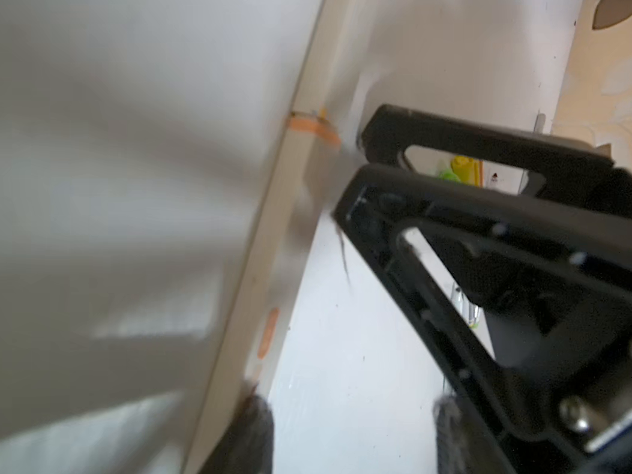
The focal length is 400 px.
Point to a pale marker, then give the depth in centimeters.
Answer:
(280, 231), 10.3 centimeters

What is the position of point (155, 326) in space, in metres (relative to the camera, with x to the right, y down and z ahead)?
(-0.031, 0.016, 0.085)

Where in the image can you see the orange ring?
(311, 129)

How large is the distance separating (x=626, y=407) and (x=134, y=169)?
103 mm

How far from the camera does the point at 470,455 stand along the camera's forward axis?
0.075 m

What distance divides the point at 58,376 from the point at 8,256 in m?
0.022

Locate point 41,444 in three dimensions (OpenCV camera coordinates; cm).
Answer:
(-4.4, 3.1, 7.4)

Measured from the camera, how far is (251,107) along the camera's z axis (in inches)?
3.40

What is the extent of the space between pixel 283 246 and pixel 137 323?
37 mm

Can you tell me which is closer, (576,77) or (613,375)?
(613,375)

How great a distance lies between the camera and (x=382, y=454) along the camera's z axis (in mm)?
241

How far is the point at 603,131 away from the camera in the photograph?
629mm

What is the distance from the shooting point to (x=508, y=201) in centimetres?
7.9

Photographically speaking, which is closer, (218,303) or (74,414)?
(74,414)

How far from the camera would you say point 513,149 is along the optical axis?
0.115m

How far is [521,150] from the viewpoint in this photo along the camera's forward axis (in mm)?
115

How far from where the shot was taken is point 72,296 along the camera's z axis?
2.74 inches

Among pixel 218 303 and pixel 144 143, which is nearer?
pixel 144 143

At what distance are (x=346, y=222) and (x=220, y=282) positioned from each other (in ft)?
0.104
